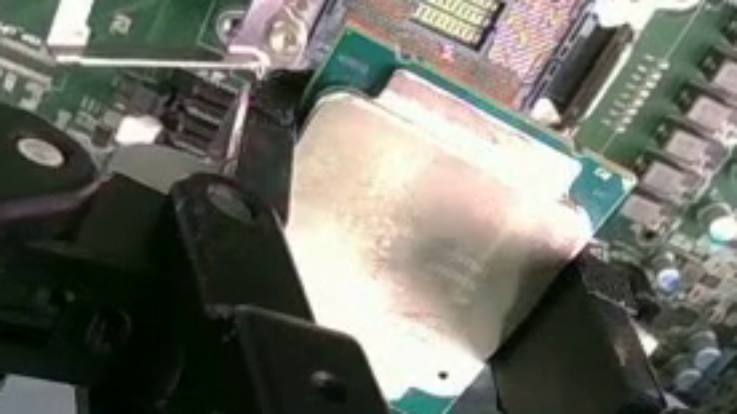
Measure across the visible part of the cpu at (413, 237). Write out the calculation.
True size ~ 4.0 cm
Edge pixels: (291, 170), (532, 303)
Size in the image = sqrt((532 - 291)**2 + (303 - 170)**2) = 275 px
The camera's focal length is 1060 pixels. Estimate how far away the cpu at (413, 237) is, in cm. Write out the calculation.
Depth = focal length * true size / size in the image = 1060 * 4.0 / 275 = 15.4 cm
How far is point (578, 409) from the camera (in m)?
0.140
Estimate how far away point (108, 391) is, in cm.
11.4
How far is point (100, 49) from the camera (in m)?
0.263
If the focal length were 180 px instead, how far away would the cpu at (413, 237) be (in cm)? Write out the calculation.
Depth = focal length * true size / size in the image = 180 * 4.0 / 275 = 2.6 cm
